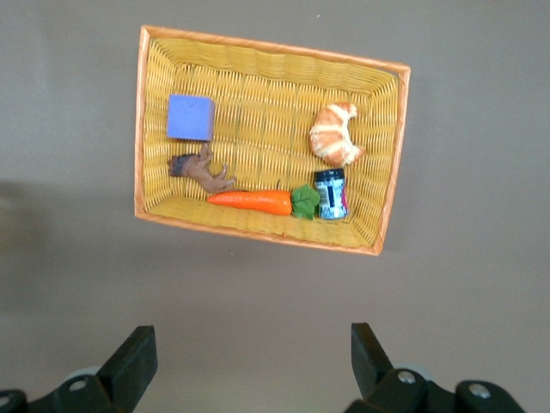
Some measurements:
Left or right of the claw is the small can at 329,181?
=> Right
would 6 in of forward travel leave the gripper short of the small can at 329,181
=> Yes
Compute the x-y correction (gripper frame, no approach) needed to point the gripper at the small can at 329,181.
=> Right 9.6 cm, up 6.0 cm
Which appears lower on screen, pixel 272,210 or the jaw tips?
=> The jaw tips
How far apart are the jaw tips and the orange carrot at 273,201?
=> About 38.0 cm
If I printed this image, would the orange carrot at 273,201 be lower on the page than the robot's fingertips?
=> No
